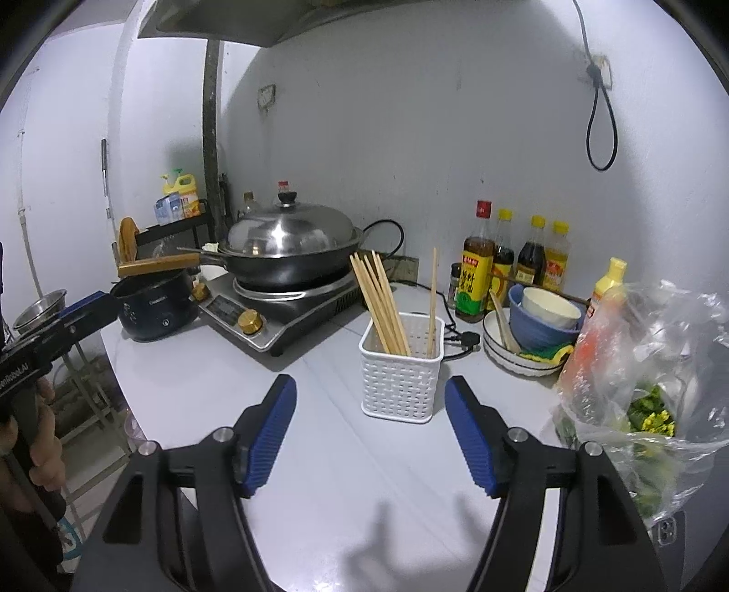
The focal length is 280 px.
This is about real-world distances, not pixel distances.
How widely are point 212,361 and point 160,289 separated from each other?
0.696 ft

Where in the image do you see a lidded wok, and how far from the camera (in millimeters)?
(292,248), 488 millimeters

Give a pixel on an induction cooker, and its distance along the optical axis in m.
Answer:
(278,308), 0.494 m

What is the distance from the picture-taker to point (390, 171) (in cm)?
68.0

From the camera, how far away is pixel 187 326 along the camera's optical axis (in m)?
0.579

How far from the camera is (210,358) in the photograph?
1.571 feet

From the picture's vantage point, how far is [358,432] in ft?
1.142

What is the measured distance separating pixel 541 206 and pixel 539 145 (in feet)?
0.469

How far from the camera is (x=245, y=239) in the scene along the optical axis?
19.43 inches

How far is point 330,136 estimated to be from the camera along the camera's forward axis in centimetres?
72.3

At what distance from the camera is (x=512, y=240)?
58.1 centimetres

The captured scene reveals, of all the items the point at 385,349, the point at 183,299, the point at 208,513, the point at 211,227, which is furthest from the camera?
the point at 211,227

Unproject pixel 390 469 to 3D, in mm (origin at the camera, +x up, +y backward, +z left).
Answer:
(-199, -295, -26)

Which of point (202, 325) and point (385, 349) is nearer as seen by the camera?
point (385, 349)

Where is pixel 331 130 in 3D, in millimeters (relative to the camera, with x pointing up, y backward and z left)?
(518, -711, 112)

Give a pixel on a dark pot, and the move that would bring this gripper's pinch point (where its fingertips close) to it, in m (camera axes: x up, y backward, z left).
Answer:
(153, 308), offset (0.029, -0.356, 0.479)

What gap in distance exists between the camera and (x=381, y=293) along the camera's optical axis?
39.4 centimetres

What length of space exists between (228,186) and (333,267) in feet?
2.899

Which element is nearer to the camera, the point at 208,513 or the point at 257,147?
the point at 208,513

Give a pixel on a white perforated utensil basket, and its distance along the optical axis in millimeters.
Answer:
(401, 371), 319 millimeters

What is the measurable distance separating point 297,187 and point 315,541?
0.936m
